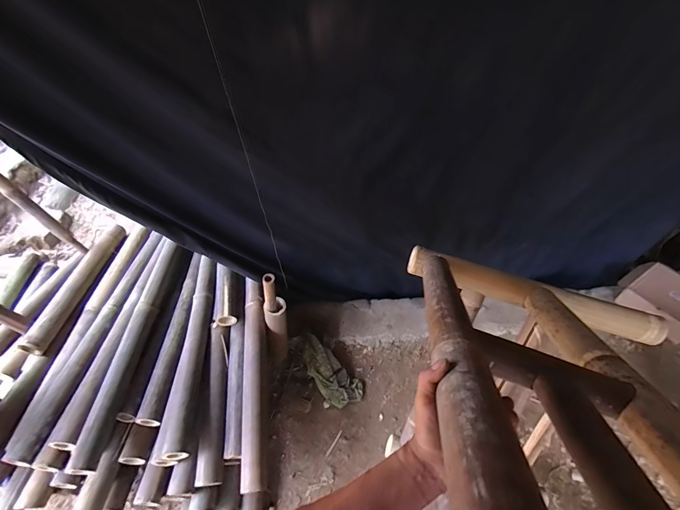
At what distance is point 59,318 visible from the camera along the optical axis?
3.880 ft

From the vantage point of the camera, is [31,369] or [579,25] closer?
[579,25]

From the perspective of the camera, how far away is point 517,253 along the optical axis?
145.1 cm

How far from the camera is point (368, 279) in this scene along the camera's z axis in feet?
4.741

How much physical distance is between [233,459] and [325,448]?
0.370 metres

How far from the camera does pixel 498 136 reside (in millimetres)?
950

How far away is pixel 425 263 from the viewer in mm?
837

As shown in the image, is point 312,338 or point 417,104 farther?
point 312,338

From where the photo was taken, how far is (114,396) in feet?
3.324

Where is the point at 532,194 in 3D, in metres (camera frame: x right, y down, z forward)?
(0.676, -0.212, 1.181)

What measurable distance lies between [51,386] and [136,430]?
307 millimetres

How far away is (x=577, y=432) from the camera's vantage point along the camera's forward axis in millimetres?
361

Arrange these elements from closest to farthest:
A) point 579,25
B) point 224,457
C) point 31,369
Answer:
point 579,25
point 224,457
point 31,369

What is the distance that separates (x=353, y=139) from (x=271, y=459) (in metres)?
1.140

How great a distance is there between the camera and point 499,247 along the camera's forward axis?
1.395 m

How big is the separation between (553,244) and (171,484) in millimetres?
1639

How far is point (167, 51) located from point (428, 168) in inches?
29.83

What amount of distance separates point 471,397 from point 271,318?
2.953 ft

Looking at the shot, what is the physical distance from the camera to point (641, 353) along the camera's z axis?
1356 millimetres

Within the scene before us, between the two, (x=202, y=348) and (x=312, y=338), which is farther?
(x=312, y=338)

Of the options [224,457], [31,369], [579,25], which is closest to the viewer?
[579,25]

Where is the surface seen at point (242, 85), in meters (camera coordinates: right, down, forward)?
(-0.222, -0.385, 0.763)

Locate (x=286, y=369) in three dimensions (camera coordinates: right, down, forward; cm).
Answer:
(-22.6, 48.0, 141.1)
